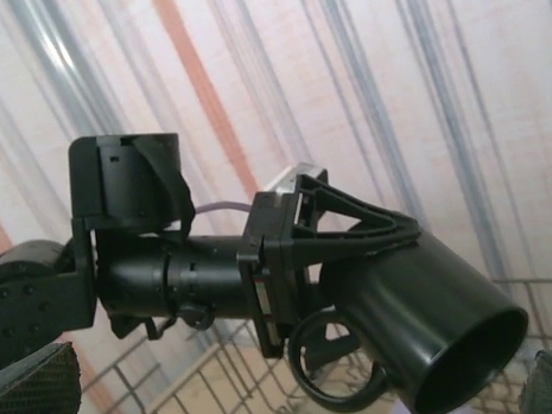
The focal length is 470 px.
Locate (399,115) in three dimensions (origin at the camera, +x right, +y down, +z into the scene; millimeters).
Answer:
(146, -108, 548)

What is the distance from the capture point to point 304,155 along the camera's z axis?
2.184ft

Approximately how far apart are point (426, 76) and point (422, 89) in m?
0.016

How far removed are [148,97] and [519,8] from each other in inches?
23.45

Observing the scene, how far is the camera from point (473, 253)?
0.568 metres

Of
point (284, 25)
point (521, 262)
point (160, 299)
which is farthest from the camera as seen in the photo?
point (284, 25)

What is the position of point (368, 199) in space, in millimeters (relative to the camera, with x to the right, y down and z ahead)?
(126, -9, 631)

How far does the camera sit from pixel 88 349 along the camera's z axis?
861mm

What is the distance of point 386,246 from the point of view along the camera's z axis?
26.4 cm

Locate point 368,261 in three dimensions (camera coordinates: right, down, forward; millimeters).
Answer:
(53, 31, 266)

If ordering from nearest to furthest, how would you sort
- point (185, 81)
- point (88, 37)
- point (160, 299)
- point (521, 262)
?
point (160, 299)
point (521, 262)
point (185, 81)
point (88, 37)

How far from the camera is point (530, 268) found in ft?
1.738

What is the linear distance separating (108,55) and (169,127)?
0.166 m

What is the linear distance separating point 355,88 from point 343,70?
0.026 metres

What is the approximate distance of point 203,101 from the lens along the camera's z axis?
2.433 feet

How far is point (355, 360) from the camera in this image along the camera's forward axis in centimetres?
69.7

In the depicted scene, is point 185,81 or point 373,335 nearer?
point 373,335

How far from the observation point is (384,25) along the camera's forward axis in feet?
1.680

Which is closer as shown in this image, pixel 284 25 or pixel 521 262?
pixel 521 262

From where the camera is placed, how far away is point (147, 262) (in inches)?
11.91

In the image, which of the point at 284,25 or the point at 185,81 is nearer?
the point at 284,25

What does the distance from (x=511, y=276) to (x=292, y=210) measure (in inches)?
15.87

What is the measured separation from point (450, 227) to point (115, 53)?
62.0 cm
